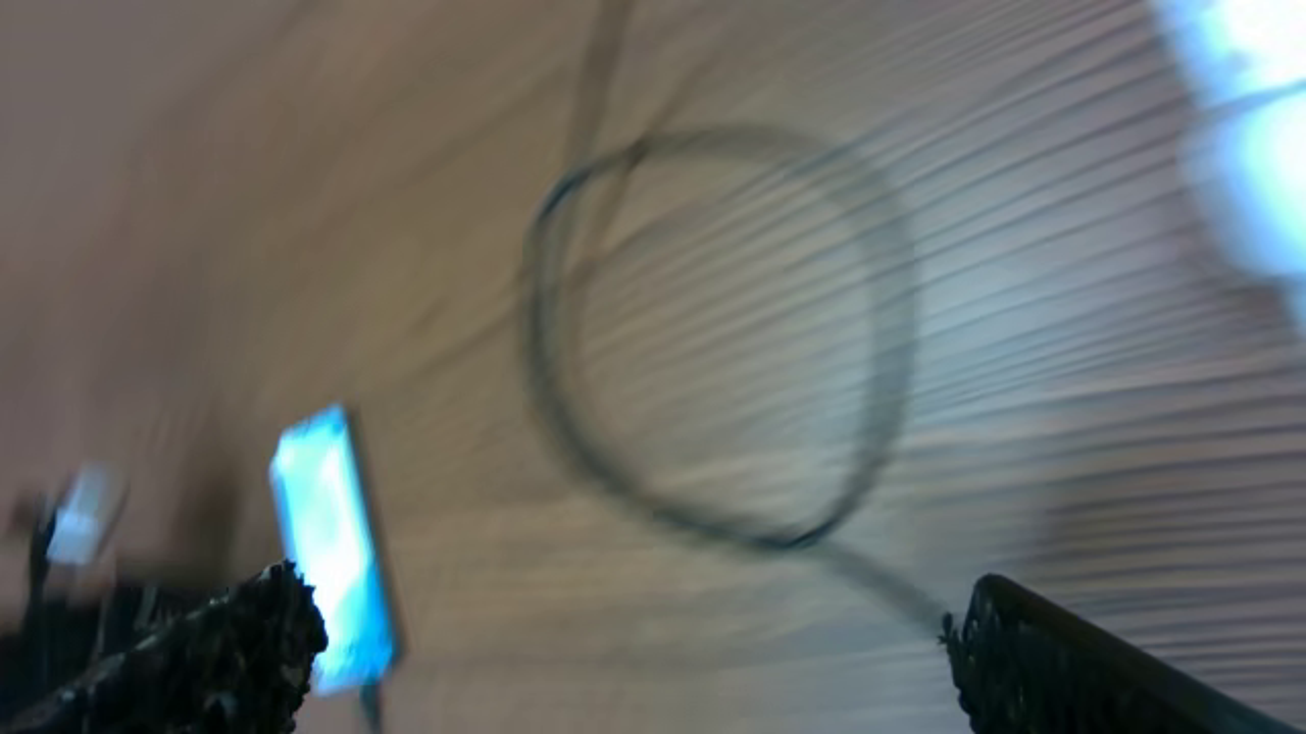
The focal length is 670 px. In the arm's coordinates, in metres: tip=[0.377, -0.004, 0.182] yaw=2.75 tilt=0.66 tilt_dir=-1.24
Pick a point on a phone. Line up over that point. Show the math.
Phone: at (329, 541)
Spot straight below the gripper: (869, 473)
Gap right in the image ≈ -0.321 m
Gap up in the image ≈ -0.059 m
Image right, in the arm's axes = (cos(yaw), sin(yaw)) = (cos(2.75), sin(2.75)) = (-0.924, 0.382)
Image up, in the arm's axes = (-sin(yaw), cos(yaw)) = (-0.382, -0.924)
Move = gap right · image right + gap up · image up = -0.321 · (-0.924, 0.382) + (-0.059) · (-0.382, -0.924) = (0.319, -0.068) m
Target = tip + move = (0.377, -0.004) + (0.319, -0.068) = (0.696, -0.072) m
Length of the move = √(0.319² + (-0.068)²) = 0.326 m
Lined up already (within 0.02 m)? 0.326 ≥ 0.02, so no
